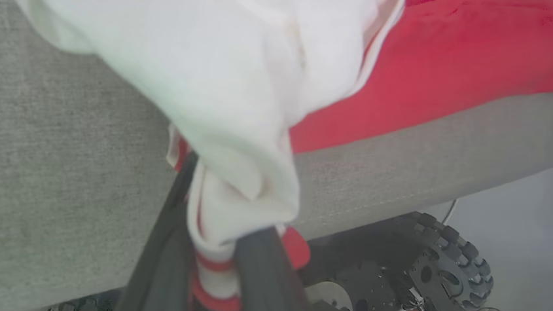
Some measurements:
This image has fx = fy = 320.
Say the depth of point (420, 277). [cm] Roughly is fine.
Close to 50 cm.
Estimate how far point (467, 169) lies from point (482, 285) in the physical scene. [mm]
Estimated: 346 mm.
